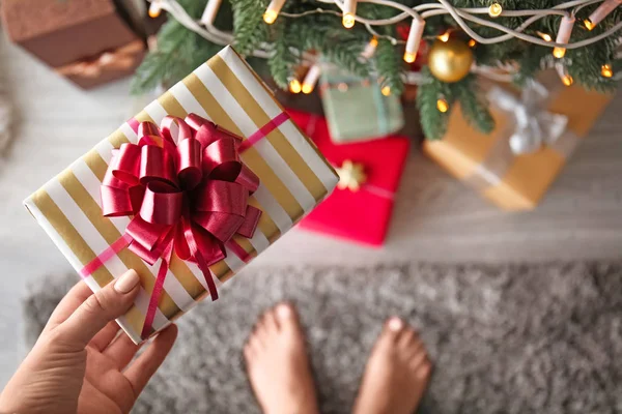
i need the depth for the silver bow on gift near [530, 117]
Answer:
1.16 m.
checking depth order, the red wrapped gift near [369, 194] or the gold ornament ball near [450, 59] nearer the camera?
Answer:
The gold ornament ball.
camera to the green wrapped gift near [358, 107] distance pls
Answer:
1.20 m.
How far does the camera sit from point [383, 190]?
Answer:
1.23 m.
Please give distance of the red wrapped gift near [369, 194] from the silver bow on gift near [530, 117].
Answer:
0.27 m.
